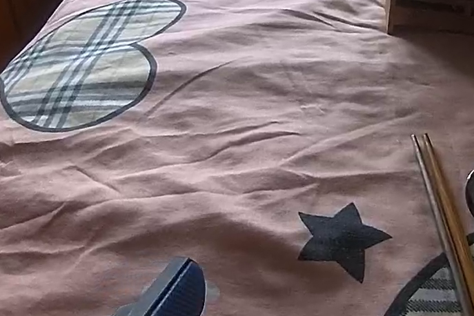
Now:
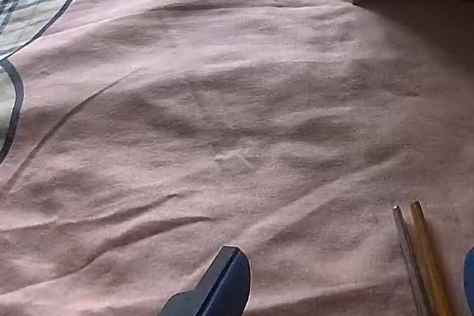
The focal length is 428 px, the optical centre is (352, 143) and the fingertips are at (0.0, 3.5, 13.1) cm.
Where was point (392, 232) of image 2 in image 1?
[410, 149]
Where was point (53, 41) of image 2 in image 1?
[175, 36]
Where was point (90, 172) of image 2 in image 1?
[215, 108]
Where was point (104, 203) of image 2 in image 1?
[226, 124]
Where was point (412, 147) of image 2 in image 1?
[424, 110]
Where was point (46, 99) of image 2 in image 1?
[176, 67]
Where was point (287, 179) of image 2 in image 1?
[346, 120]
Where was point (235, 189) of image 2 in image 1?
[314, 122]
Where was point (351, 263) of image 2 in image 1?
[385, 161]
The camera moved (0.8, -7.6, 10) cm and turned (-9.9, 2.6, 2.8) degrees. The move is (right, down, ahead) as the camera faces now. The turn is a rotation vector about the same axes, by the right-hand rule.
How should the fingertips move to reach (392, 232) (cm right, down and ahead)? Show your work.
In image 1: (410, 149)
Lens distortion: small
Without the rotation = (410, 149) rotated by (9.9, -2.6, -2.8) degrees = (389, 72)
Disparity in y = 72 - 232 = -160 px
Pixels from centre = 72 - 143 = -71 px
Depth = (focal length · move down - pixels from centre · move ahead) / disparity = (428 · (-7.6) - (-71) · 10) / (-160) = (-3252.8 - (-710)) / (-160) = -2542.8 / (-160) = 15.9 cm
Right of the camera = (x - centre x) · depth / focal length = (392 - 352) · 15.9 / 428 = 1.5 cm
Down from the camera = (y - centre y) · depth / focal length = (232 - 143) · 15.9 / 428 = 3.3 cm
From the fingertips = (right, down, depth) - fingertips = (1.5, 3.3, 15.9) - (0.0, 3.5, 13.1) = (1.5, -0.2, 2.8) cm
If I closed now, would that point be between the fingertips? no
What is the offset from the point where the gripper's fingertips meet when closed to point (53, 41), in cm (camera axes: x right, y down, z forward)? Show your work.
In image 1: (175, 36)
Lens distortion: too large to triangulate
Depth ≈ 20.2 cm
Right of the camera ≈ -17.7 cm
Down from the camera ≈ -6.0 cm
From the fingertips = (right, down, depth) - fingertips = (-17.7, -6.0, 20.2) - (0.0, 3.5, 13.1) = (-17.7, -9.5, 7.1) cm
If I closed now, would that point be between the fingertips? no
